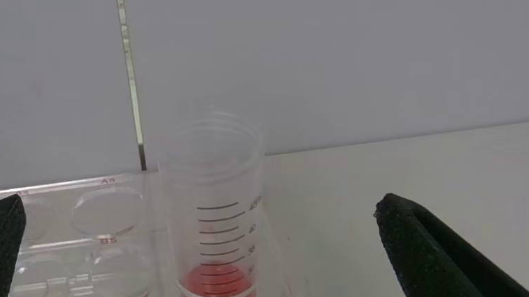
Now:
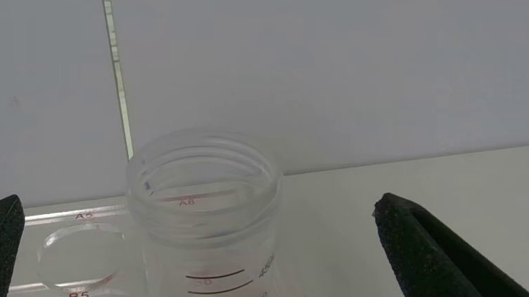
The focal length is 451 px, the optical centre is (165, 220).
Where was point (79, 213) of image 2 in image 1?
[103, 179]
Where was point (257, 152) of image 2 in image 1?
[252, 122]
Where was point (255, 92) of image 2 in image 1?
[248, 69]
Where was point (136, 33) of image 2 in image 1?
[145, 22]
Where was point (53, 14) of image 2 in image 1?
[77, 9]
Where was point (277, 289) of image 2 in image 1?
[270, 234]
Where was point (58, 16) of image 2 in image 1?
[80, 10]
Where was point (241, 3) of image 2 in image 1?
out of view
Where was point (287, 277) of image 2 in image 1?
[278, 224]
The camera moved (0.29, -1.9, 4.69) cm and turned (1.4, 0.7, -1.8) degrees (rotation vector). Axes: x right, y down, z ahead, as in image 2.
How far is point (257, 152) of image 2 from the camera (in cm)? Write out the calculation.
In image 1: (252, 122)
Lens distortion: small
Corrected for the turn = (252, 122) rotated by (-1.4, -0.7, 1.8) degrees = (249, 136)
Disparity in y = 136 - 152 = -16 px
Pixels from centre = 136 - 220 = -84 px
Depth = (focal length · move down - pixels from centre · move ahead) / disparity = (451 · (-1.9) - (-84) · 4.69) / (-16) = (-856.9 - (-393.96)) / (-16) = -462.94 / (-16) = 28.9 cm
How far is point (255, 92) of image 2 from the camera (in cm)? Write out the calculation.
In image 1: (248, 69)
Lens distortion: small
Corrected for the turn = (248, 69) rotated by (-1.4, -0.7, 1.8) degrees = (246, 84)
Disparity in x = 246 - 255 = -9 px, too small to triangulate
Estimated depth ≈ 25.5 cm
